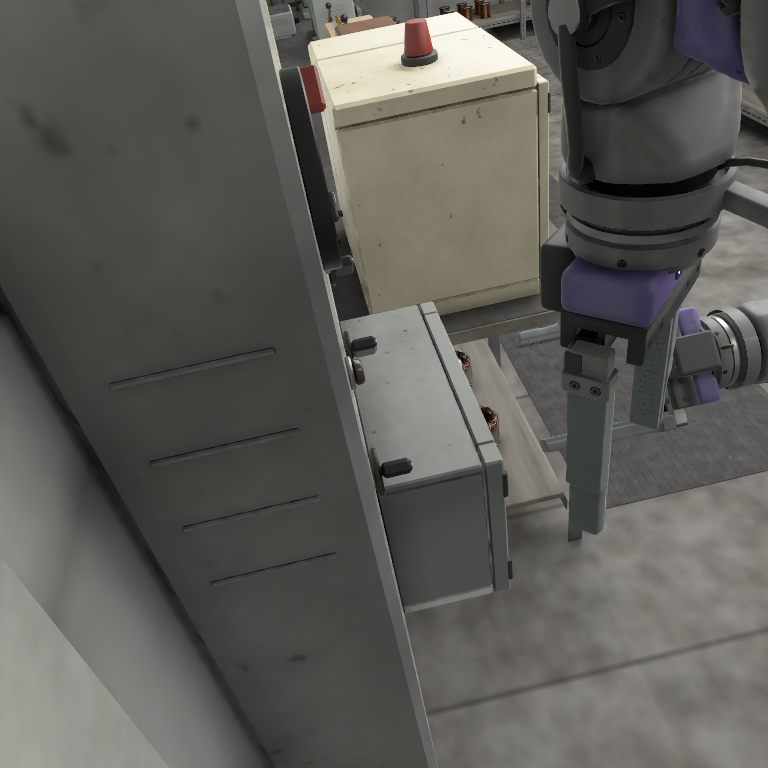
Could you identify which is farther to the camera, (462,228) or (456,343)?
(456,343)

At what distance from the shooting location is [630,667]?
1.624 metres

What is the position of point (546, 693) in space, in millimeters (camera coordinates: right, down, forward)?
(378, 720, 1606)

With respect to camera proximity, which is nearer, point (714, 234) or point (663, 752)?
point (714, 234)

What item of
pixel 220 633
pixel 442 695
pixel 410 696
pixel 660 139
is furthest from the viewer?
pixel 442 695

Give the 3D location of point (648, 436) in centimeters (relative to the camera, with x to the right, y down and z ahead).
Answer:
(83.6, 16.6, 218.1)

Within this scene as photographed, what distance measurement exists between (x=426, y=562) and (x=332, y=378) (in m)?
0.475

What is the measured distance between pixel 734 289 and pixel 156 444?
283.9 centimetres

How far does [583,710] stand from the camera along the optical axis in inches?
61.58

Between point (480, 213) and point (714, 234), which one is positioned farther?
point (480, 213)

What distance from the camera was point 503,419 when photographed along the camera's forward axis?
2.054 metres

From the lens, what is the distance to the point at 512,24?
21.486 feet

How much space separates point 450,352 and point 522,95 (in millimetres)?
603

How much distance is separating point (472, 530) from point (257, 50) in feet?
1.931

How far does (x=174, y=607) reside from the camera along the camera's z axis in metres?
0.440

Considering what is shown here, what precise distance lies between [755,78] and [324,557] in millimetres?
333

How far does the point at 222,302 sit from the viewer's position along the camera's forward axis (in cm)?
31.0

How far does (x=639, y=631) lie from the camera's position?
1690 millimetres

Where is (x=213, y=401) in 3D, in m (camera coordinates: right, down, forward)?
(-0.085, 0.009, 0.342)

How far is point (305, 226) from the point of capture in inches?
11.85

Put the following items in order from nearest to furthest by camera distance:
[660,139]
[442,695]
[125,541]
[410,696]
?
[660,139] → [125,541] → [410,696] → [442,695]

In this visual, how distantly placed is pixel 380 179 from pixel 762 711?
1.391 m

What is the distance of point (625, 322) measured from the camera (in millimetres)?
290
